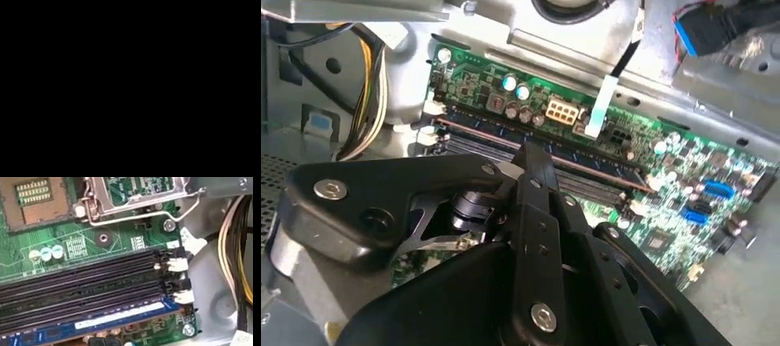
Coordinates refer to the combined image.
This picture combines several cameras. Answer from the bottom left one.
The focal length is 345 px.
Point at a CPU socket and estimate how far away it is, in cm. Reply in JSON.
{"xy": [29, 192], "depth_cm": 21.1}
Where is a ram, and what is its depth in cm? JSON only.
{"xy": [70, 331], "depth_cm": 19.9}
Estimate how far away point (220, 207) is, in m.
0.230
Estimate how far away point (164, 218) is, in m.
0.220
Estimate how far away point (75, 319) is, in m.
0.215
